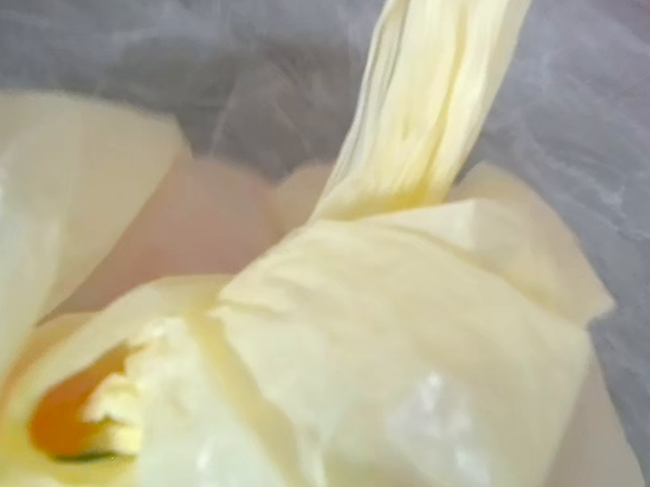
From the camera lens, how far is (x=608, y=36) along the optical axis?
10.37 inches

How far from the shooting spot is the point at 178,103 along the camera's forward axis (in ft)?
0.920

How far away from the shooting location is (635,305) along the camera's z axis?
0.234 m

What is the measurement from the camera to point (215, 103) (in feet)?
0.913

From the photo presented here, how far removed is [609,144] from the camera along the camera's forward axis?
0.251 metres

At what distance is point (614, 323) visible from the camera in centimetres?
23.4

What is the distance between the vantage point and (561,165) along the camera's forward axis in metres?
0.252

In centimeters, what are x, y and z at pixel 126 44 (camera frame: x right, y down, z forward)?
(-10.2, -9.9, 29.1)

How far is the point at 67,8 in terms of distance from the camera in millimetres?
300

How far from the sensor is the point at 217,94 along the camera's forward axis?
0.279 m
